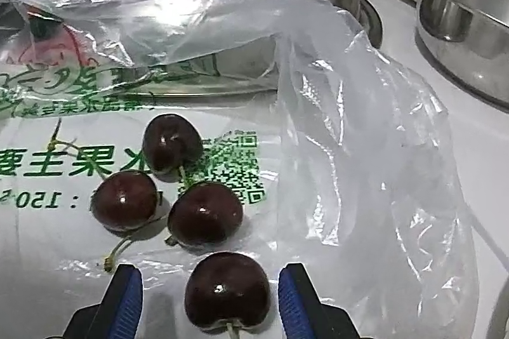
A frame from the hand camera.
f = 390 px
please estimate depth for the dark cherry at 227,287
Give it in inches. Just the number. 4.8
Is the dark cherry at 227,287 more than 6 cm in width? nope
